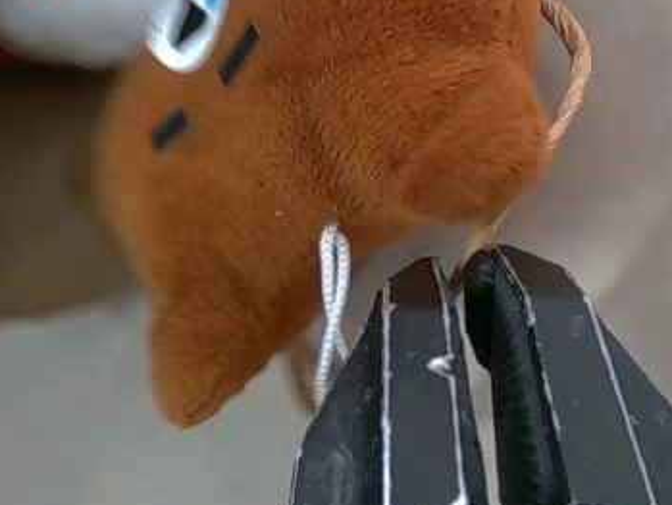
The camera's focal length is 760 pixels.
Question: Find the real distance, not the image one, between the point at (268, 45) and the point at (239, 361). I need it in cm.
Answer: 4.9 cm

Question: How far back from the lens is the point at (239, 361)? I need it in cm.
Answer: 11.8 cm

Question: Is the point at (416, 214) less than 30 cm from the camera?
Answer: yes

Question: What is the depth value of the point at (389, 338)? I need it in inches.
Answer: 3.0 in

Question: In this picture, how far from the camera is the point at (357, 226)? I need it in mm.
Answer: 109 mm

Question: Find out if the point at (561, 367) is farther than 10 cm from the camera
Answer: no

